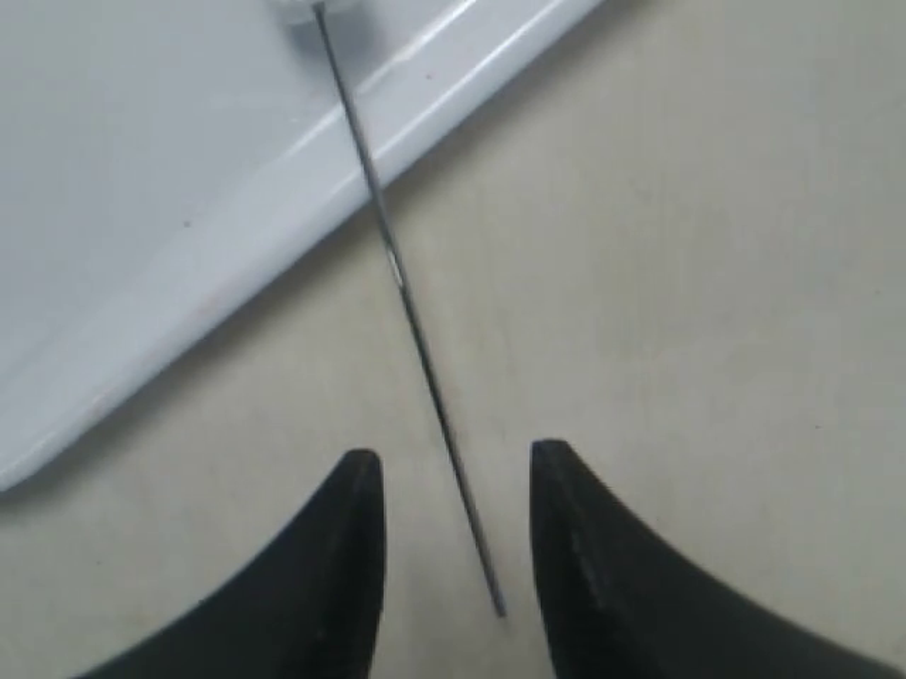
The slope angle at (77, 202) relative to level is 1 degree.
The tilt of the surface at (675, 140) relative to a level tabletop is 0 degrees.
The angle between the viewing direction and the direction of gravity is 15 degrees.
